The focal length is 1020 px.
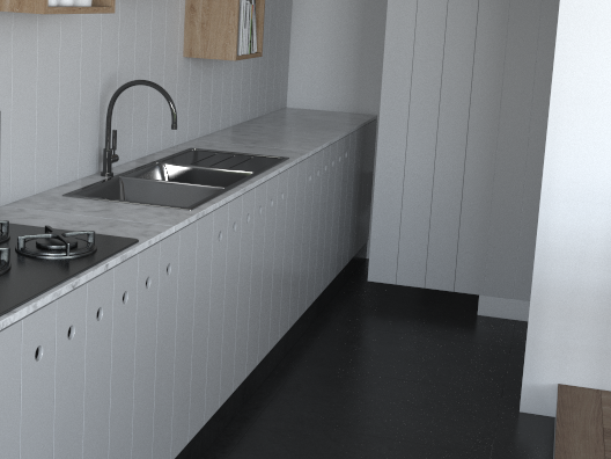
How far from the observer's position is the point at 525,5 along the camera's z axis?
4942mm

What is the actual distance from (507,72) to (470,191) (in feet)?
2.07

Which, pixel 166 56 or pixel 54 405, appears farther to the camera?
pixel 166 56

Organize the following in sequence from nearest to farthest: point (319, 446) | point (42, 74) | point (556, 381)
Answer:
point (42, 74), point (319, 446), point (556, 381)

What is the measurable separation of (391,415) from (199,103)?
172 cm

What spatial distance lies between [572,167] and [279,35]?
2.52 m

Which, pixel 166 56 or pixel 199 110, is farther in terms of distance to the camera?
pixel 199 110

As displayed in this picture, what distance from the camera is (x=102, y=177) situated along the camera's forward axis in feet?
12.2

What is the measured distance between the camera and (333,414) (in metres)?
4.00

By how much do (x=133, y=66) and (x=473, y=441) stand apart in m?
1.93

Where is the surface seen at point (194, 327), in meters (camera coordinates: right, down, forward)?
(-0.36, 0.31, 3.34)

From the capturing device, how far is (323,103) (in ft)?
20.3

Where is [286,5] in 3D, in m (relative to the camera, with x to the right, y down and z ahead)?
(-0.12, -1.33, 5.99)

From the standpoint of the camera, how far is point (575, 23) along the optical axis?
12.3 feet

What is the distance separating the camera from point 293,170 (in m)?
4.33

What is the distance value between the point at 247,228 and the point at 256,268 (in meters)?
0.24

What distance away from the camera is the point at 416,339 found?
4910mm

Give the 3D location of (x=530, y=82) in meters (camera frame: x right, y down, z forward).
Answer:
(1.11, -0.73, 5.02)

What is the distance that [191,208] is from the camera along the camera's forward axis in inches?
129

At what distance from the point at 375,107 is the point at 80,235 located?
351 cm

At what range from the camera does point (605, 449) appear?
3.49 metres

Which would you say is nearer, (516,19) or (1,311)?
(1,311)

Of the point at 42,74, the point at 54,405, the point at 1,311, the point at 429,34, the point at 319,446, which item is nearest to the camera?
the point at 1,311
